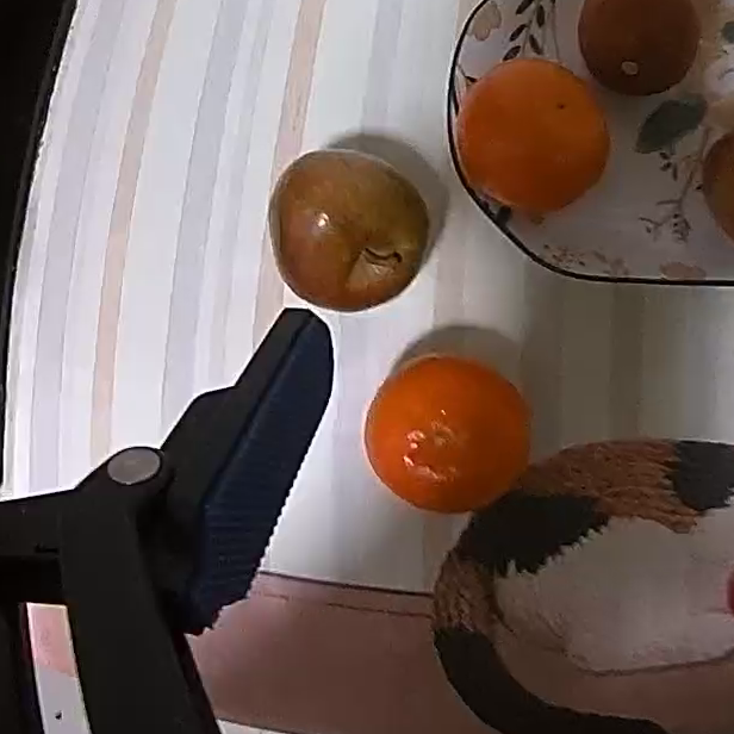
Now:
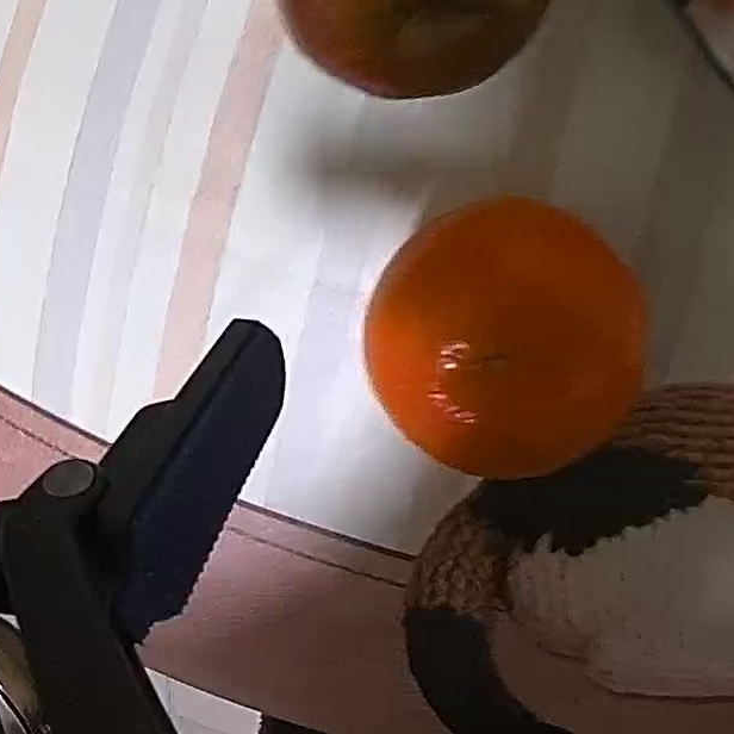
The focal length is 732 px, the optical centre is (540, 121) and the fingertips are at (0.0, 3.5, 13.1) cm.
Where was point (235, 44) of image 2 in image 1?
[255, 297]
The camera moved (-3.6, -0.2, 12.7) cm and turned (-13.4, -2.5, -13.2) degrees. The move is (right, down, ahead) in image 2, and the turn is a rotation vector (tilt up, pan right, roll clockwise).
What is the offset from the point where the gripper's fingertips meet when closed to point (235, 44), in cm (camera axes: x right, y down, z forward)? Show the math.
In image 1: (255, 297)
Lens distortion: too large to triangulate
Depth by eye ≈ 19.3 cm
Right of the camera ≈ -8.6 cm
Down from the camera ≈ -2.2 cm
From the fingertips = (right, down, depth) - fingertips = (-8.6, -2.2, 19.3) - (0.0, 3.5, 13.1) = (-8.6, -5.7, 6.2) cm
Would the fingertips close on that exact spot? no
